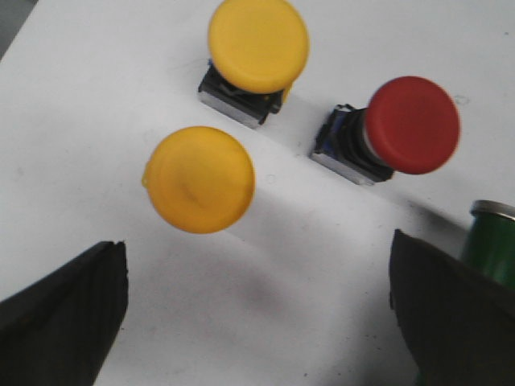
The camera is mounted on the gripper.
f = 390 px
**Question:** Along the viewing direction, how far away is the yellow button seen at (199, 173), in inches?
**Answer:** Around 5.5 in.

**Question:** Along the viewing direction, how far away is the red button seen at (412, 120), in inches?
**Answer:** Around 6.0 in.

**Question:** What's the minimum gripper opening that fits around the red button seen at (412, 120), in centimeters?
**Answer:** Approximately 3.9 cm.

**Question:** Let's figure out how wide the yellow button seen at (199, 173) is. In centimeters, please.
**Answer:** About 3.8 cm, judging by the image.

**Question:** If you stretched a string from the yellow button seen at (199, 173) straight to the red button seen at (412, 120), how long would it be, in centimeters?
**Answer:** approx 8.4 cm

